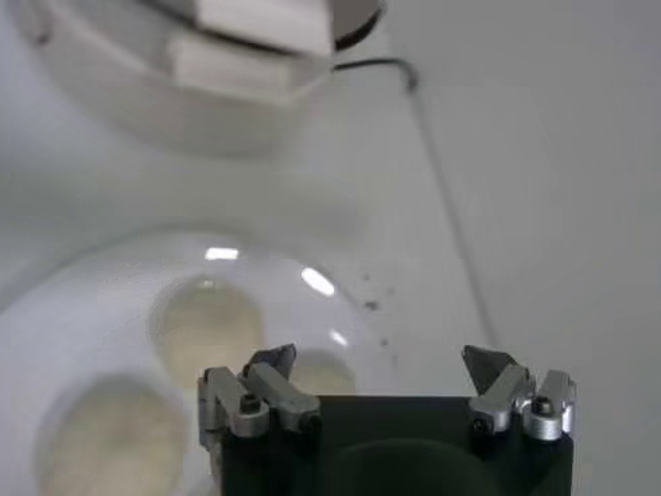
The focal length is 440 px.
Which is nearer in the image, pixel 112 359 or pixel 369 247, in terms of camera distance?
pixel 112 359

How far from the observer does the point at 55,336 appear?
30.6 cm

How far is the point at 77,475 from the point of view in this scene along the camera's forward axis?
294 millimetres

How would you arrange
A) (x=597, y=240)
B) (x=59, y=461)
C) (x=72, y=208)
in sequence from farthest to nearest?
(x=597, y=240), (x=72, y=208), (x=59, y=461)

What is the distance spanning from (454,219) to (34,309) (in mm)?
400

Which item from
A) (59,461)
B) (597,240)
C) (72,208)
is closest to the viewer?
(59,461)

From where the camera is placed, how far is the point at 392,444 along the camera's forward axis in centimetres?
13.8

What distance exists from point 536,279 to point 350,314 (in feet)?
0.775

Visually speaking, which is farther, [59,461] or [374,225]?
[374,225]

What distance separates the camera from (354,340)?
39.7 cm

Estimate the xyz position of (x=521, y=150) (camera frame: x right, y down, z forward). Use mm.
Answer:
(228, -116, 509)

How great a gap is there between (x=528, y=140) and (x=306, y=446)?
18.57 inches

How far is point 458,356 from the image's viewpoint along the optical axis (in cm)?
44.2

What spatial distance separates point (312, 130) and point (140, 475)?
13.33 inches

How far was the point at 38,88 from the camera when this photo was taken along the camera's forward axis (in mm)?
373

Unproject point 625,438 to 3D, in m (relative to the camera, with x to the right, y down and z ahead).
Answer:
(0.285, 0.184, 0.403)

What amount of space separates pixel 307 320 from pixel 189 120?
212mm

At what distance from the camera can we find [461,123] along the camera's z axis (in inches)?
22.24

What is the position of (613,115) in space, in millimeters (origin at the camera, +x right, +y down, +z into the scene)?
(273, -128, 405)

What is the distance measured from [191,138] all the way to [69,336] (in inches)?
7.64

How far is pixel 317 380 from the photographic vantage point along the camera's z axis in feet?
1.227

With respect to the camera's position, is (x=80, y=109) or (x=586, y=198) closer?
(x=80, y=109)

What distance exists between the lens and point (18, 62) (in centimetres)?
37.4
